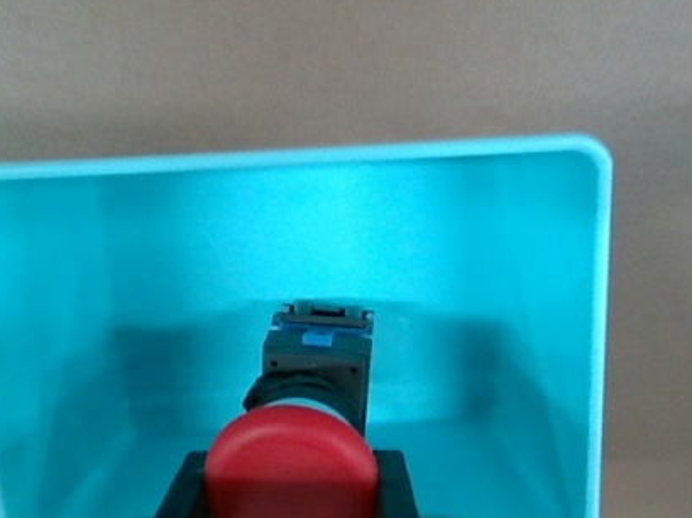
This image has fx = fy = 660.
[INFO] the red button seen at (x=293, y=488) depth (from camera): 5.6 in
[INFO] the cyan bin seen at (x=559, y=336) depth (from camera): 6.5 in
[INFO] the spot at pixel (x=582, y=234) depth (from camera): 5.8 in
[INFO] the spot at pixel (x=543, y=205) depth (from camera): 6.7 in
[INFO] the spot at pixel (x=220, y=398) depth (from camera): 8.8 in
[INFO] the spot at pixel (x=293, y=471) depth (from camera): 5.6 in
